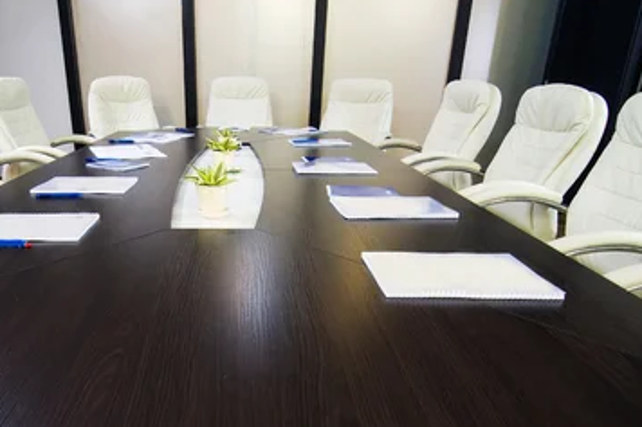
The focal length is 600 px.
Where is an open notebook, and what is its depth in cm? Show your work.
Pixel: (457, 276)
Opposite edges: (366, 265), (563, 292)
Size in pixels = √((563 - 366)² + (292 - 265)²) = 199 px
Real size ≈ 34.1 cm
Depth = focal length · real size / size in pixels = 600 · 34.1 / 199 = 102.8 cm
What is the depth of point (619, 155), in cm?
176.5
